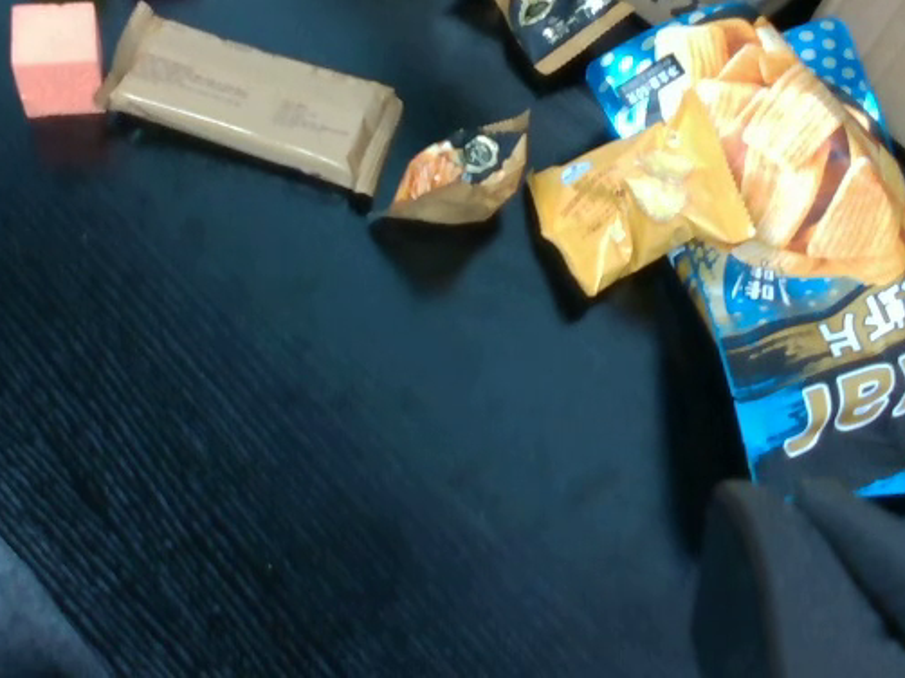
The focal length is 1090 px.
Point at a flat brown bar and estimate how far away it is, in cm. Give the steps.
Pixel: (253, 101)
Endpoints: (116, 53), (389, 145)
Size in pixels = √((389 − 116)² + (145 − 53)²) = 288 px
Actual size ≈ 13.4 cm
Depth = focal length × actual size / size in pixels = 1090 × 13.4 / 288 = 50.7 cm
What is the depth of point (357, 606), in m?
0.402
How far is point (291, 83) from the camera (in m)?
0.505
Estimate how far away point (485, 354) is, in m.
0.459
